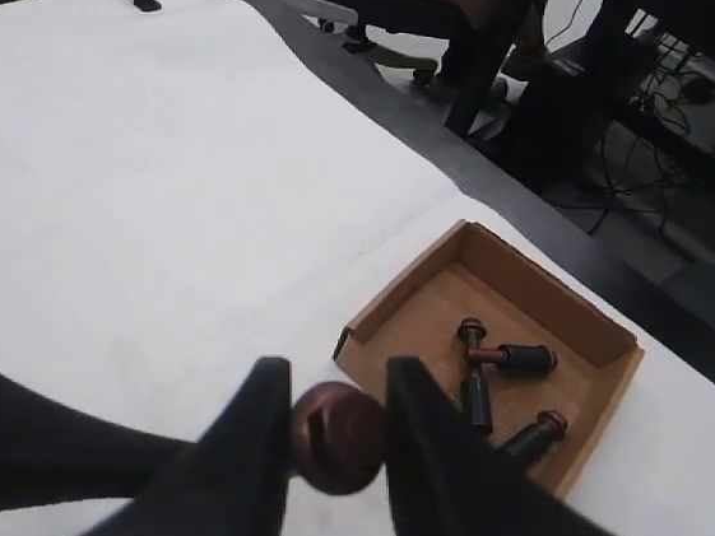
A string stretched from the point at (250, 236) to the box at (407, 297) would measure 12.6 cm.
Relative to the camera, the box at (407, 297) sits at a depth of 46.4 cm.
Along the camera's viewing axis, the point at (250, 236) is 46.9 cm out.
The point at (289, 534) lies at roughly 34.8 cm from the camera.
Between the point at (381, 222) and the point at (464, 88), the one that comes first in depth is the point at (381, 222).
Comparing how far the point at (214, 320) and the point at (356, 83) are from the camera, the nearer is the point at (214, 320).
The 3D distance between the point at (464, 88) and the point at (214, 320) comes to 121.8 cm.
